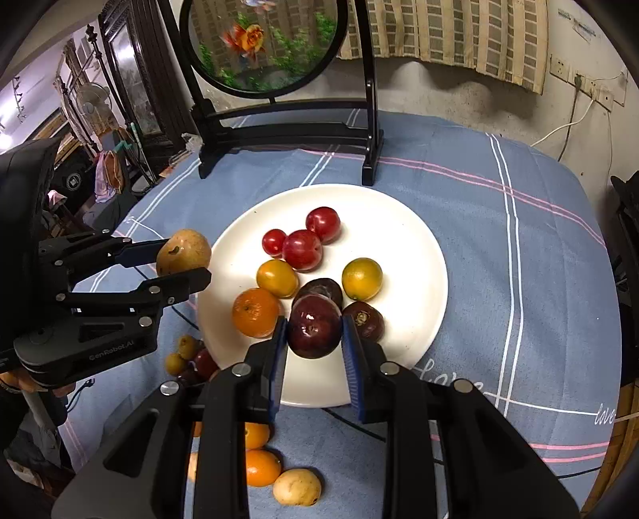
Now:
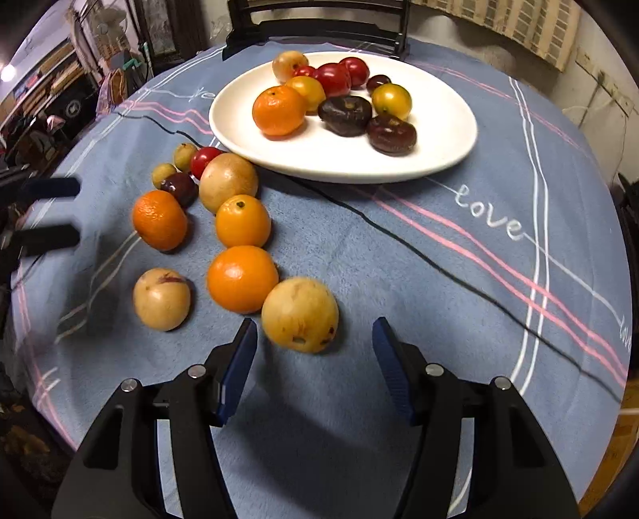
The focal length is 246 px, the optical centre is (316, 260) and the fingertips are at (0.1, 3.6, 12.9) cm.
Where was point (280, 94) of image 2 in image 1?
[253, 308]
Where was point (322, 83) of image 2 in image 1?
[292, 264]
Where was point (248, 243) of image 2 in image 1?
[256, 447]
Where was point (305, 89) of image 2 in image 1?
[277, 280]
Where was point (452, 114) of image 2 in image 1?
[425, 268]
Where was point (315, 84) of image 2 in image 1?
[286, 269]
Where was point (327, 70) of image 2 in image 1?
[296, 241]
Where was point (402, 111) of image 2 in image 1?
[371, 293]
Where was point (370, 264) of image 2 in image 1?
[341, 454]
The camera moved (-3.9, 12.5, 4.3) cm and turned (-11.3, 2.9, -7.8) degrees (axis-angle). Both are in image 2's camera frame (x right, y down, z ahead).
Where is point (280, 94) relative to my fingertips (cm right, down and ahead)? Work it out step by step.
In image 1: (253, 308)
Lens distortion: too large to triangulate
Estimated depth ≈ 16.4 cm
Right of the camera ≈ -2.9 cm
Down from the camera ≈ -13.4 cm
Offset = (right, down, depth) - fingertips = (-2.9, -13.4, 16.4) - (0.1, 3.6, 12.9) = (-3.0, -17.0, 3.5) cm
Between the fingers? no
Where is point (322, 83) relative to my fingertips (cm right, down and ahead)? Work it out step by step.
In image 1: (292, 264)
Lens distortion: too large to triangulate
Estimated depth ≈ 20.0 cm
Right of the camera ≈ 0.6 cm
Down from the camera ≈ -17.8 cm
Offset = (right, down, depth) - fingertips = (0.6, -17.8, 20.0) - (0.1, 3.6, 12.9) = (0.5, -21.4, 7.1) cm
Between the fingers? no
